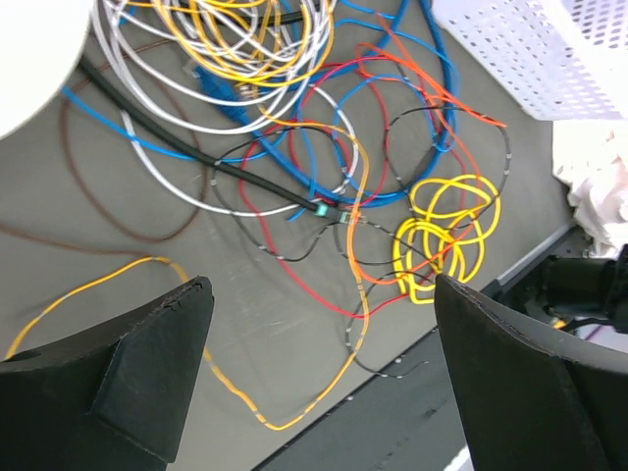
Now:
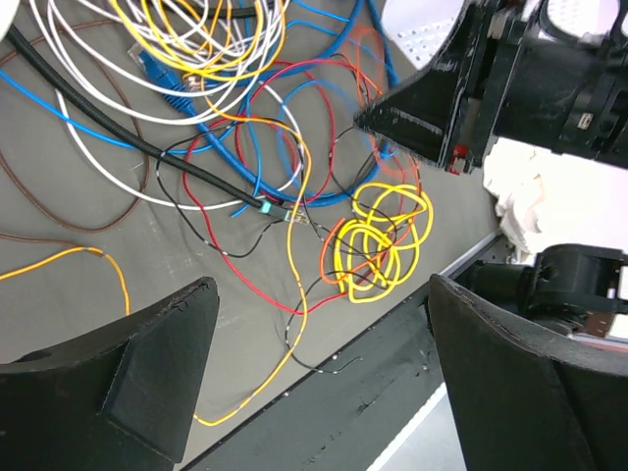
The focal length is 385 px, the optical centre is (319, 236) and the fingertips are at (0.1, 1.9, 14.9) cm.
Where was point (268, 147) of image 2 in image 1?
[321, 150]
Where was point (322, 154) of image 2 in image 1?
[378, 154]
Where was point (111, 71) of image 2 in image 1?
[169, 88]
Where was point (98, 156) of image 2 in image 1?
[161, 170]
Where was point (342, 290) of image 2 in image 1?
[404, 291]
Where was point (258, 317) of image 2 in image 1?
[319, 321]
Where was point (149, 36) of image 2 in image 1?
[202, 51]
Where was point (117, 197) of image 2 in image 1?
[179, 208]
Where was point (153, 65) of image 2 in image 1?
[207, 78]
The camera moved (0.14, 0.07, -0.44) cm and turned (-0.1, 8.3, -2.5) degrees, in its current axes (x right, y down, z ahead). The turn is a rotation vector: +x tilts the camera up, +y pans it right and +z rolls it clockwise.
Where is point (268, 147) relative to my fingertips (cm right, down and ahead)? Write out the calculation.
In image 1: (321, 150)
Lens distortion: small
With the camera's turn undone = (321, 150) rotated by (0.1, -8.3, 2.5) degrees = (269, 147)
Shift in x = 269 - 268 = 1 px, too small to triangulate
Depth by eye ≈ 28.2 cm
Right of the camera = (x - centre x) * depth / focal length = (268 - 319) * 28.2 / 385 = -3.7 cm
Down from the camera = (y - centre y) * depth / focal length = (147 - 236) * 28.2 / 385 = -6.5 cm
Offset = (right, down, depth) - fingertips = (-3.7, -6.5, 28.2) - (0.1, 1.9, 14.9) = (-3.8, -8.4, 13.3) cm
Between the fingers? no
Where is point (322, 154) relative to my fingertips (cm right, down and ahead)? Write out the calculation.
In image 1: (378, 154)
Lens distortion: small
With the camera's turn undone = (378, 154) rotated by (0.1, -8.3, 2.5) degrees = (325, 156)
Shift in x = 325 - 322 = 3 px, too small to triangulate
Depth by eye ≈ 31.7 cm
Right of the camera = (x - centre x) * depth / focal length = (322 - 319) * 31.7 / 385 = 0.2 cm
Down from the camera = (y - centre y) * depth / focal length = (154 - 236) * 31.7 / 385 = -6.8 cm
Offset = (right, down, depth) - fingertips = (0.2, -6.8, 31.7) - (0.1, 1.9, 14.9) = (0.1, -8.7, 16.8) cm
Between the fingers? no
